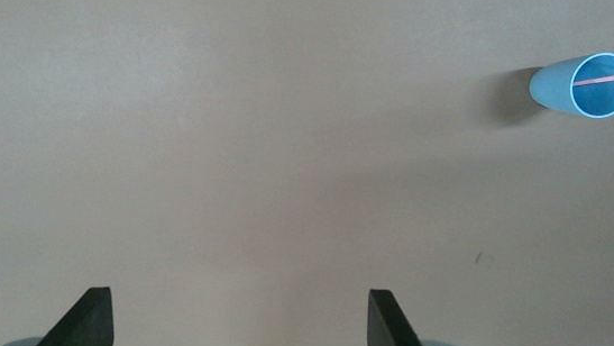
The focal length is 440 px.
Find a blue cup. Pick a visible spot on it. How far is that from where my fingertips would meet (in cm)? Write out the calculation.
Where the fingertips would meet: pixel (240, 315), depth ≈ 16.4 cm
Blue cup: pixel (557, 89), depth ≈ 55.3 cm
Forward = object depth - fingertip depth = 55.3 - 16.4 = 38.9 cm
Right of the fingertips ≈ 38.2 cm
Down from the fingertips ≈ -14.1 cm
Total distance = √(forward² + right² + down²) = √(38.9² + 38.2² + (-14.1)²) = 56.3 cm
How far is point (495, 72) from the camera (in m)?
0.620
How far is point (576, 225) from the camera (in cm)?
65.6
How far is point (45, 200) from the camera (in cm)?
64.6
